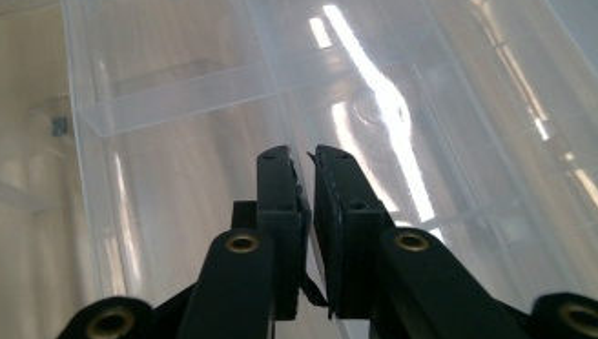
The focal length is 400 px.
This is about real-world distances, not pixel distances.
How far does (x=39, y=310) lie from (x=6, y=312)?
0.022 m

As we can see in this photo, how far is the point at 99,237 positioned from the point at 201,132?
108 mm

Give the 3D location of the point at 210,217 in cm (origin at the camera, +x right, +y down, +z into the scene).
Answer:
(-6.5, 3.5, 28.8)

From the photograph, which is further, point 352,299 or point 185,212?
point 185,212

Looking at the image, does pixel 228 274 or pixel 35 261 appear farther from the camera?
pixel 35 261

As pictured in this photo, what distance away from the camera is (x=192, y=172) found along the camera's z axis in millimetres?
297

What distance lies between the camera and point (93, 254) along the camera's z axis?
0.272m

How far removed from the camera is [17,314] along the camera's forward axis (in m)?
0.256

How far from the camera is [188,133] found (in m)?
0.307

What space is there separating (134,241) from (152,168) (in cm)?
5.6

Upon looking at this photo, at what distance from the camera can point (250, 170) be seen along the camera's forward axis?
0.302 meters

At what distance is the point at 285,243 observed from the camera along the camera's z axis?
7.9cm

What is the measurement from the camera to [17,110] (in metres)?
0.301

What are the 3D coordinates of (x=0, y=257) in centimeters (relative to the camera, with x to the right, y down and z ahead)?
(-21.1, 6.3, 26.6)

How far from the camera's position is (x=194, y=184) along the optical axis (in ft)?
0.966

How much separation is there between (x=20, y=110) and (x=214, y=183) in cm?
17.2

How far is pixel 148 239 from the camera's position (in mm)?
279

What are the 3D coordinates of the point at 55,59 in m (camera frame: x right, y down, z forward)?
(-0.209, -0.095, 0.320)

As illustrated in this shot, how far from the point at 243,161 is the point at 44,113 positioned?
0.167 metres

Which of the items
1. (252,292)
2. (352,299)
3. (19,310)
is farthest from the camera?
(19,310)

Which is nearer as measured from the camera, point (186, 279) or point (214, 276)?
point (214, 276)

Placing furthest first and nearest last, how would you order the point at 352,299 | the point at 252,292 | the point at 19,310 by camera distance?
the point at 19,310 → the point at 352,299 → the point at 252,292

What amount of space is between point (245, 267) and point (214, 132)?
25.6 centimetres
